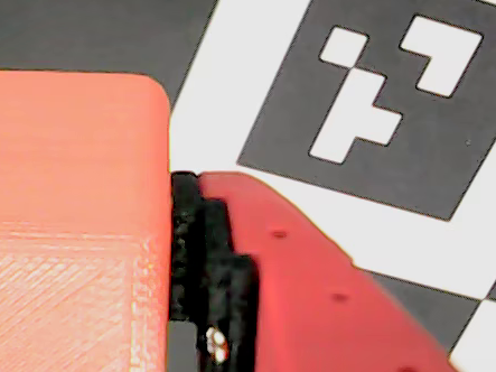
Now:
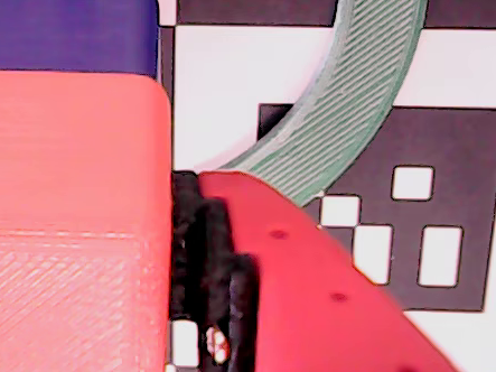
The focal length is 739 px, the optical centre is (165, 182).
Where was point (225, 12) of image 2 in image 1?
out of view
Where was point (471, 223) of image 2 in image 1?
out of view
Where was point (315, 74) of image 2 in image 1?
out of view
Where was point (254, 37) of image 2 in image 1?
out of view
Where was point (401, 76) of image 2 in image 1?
out of view
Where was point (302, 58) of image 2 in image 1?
out of view
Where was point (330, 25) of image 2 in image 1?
out of view
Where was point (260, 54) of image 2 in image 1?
out of view
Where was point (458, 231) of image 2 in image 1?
out of view
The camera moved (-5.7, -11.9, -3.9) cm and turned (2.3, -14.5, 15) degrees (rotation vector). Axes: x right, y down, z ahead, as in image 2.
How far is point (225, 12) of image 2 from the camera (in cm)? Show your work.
Match in image 1: out of view, so can't triangulate
Depth by eye ~ 9.9 cm
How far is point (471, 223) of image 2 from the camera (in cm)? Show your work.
Match in image 1: out of view, so can't triangulate
Depth by eye ~ 10.8 cm
